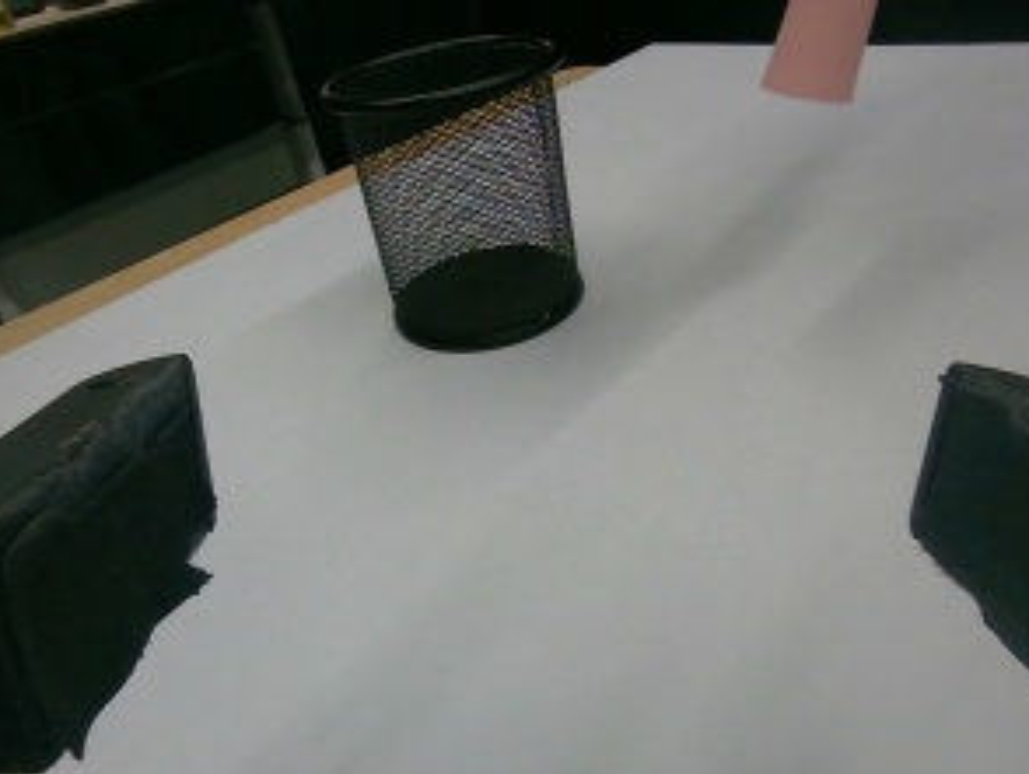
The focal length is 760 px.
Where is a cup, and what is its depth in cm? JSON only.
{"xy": [449, 113], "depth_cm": 24.9}
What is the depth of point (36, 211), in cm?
158.8
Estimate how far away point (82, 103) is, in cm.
158.6
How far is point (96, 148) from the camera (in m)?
1.650
